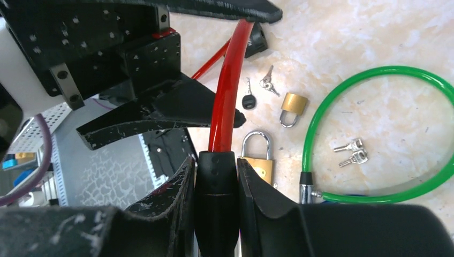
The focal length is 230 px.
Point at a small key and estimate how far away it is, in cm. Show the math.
Position in the image: (249, 101)
Endpoints: (249, 78), (249, 109)
Span in the image = 109 − 78 = 31 px
Real span ≈ 6.2 cm
Depth = focal length × real span / span in the image = 230 × 6.2 / 31 = 46.0 cm
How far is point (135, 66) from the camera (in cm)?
17.4
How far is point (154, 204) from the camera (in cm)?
7.5
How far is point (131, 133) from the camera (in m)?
0.18
